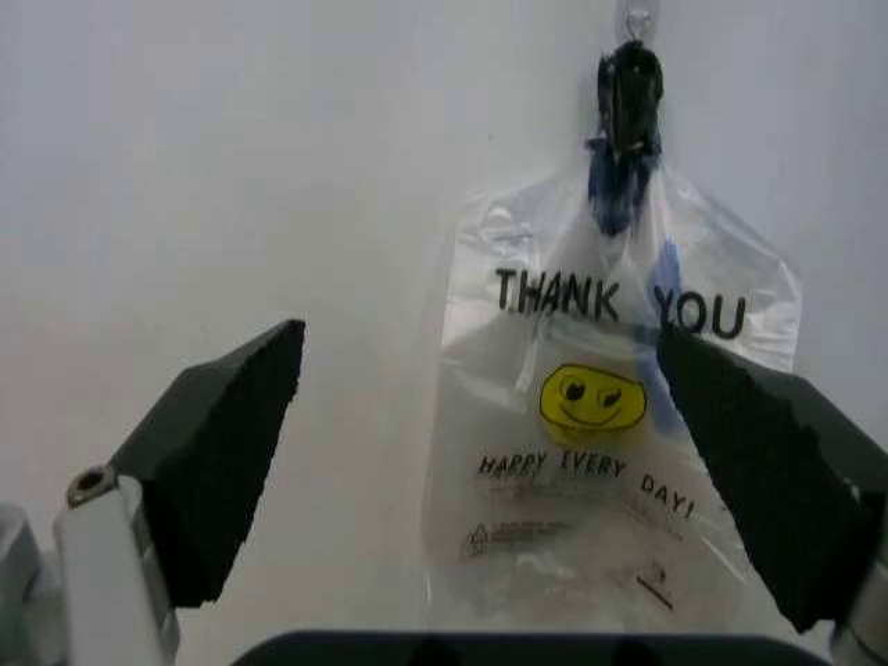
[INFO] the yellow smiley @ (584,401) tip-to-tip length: 10.1 centimetres
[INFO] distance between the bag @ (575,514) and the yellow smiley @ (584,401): 9.2 centimetres
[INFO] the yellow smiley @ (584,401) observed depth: 42.5 centimetres
